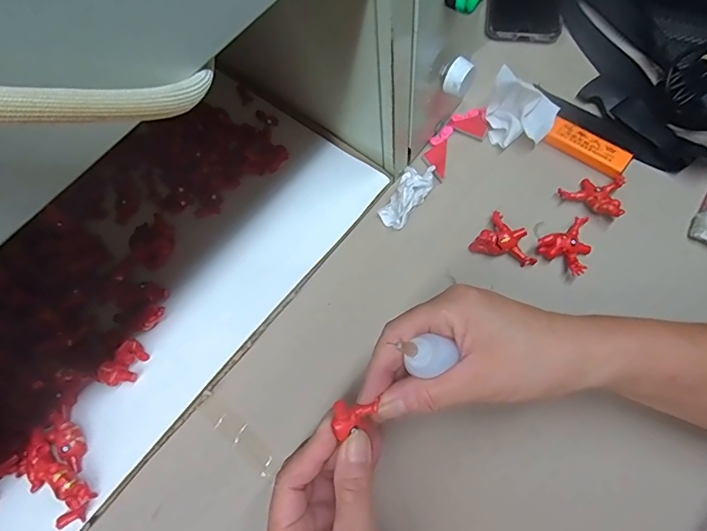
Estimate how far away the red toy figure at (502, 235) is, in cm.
35.1
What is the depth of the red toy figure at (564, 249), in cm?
34.5
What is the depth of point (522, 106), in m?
0.353
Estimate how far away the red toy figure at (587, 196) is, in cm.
36.0
